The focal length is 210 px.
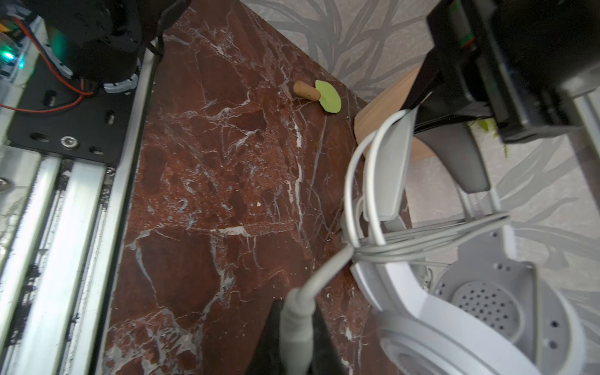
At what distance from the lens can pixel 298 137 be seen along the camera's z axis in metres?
0.40

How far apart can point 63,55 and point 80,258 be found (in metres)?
0.16

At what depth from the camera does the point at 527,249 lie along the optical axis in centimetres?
50.0

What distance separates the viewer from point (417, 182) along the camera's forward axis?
0.70 meters

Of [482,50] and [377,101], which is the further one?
[377,101]

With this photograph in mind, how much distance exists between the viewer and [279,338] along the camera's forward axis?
0.07 meters

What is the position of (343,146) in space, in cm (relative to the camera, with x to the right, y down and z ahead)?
(12.3, -9.6, 50.4)

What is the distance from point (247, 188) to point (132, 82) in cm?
16.9

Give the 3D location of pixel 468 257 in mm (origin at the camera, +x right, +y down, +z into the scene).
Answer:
(182, 66, 216)

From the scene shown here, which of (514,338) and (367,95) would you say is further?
(367,95)

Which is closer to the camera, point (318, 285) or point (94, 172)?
point (318, 285)

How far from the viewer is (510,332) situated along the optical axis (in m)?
0.17

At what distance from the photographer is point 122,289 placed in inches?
7.60

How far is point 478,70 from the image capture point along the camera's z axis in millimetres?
128

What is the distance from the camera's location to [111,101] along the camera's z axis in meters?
0.21

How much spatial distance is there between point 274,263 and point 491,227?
242 millimetres
